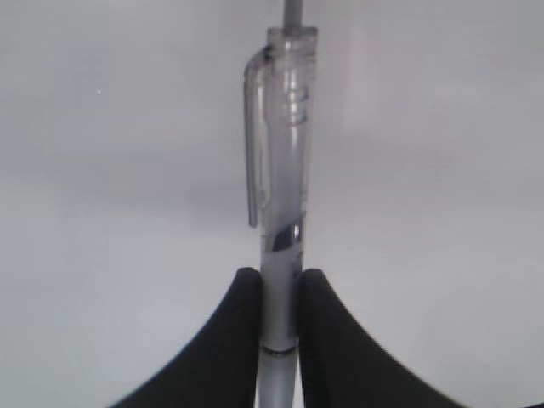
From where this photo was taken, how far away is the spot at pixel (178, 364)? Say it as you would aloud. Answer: Seven centimetres.
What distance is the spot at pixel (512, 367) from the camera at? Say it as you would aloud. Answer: Twenty centimetres.
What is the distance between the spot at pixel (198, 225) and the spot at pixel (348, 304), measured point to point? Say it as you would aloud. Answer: Seven centimetres.
